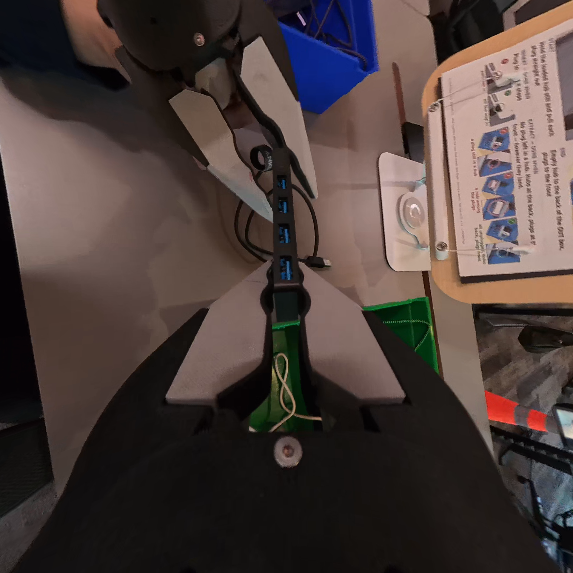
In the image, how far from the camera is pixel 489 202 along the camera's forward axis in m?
0.306

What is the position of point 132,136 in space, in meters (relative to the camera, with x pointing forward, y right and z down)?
(0.257, -0.165, -0.161)

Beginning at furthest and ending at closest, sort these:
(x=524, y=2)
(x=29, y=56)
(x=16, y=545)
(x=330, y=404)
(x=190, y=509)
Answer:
(x=16, y=545) → (x=524, y=2) → (x=29, y=56) → (x=330, y=404) → (x=190, y=509)

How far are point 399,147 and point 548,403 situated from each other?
13.074 ft

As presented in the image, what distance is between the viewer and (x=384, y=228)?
1.443 feet

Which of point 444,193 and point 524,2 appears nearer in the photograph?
point 444,193

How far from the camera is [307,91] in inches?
12.99

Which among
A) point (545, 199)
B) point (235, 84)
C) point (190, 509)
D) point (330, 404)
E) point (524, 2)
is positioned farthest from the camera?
point (524, 2)

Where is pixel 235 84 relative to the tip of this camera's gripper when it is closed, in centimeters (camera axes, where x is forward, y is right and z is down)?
(2.0, -3.7, -13.0)

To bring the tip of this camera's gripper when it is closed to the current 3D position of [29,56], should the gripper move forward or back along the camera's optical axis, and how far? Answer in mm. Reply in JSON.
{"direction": "forward", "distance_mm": 48}

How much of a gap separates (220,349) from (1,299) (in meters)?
0.370

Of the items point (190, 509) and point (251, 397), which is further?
point (251, 397)

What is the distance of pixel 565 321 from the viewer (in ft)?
10.077

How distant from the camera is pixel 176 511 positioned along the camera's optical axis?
4.2cm

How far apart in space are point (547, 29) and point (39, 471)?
753 mm

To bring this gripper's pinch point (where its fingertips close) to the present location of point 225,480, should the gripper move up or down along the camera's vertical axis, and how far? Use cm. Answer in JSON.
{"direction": "down", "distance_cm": 5.1}

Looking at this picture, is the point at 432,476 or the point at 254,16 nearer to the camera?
the point at 432,476

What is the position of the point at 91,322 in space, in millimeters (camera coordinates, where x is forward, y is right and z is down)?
(231, -188, 35)

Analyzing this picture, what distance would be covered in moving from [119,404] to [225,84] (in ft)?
0.669

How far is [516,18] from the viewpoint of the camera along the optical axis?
57.7 centimetres

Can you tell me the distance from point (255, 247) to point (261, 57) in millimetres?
188

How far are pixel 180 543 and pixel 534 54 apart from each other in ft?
1.677

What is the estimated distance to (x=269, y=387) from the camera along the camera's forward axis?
0.263 feet

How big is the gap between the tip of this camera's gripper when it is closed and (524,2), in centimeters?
94.8

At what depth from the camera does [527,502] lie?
231.8 cm

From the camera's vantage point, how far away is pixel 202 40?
0.463 feet

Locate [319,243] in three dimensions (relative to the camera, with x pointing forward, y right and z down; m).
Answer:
(0.369, 0.050, -0.066)
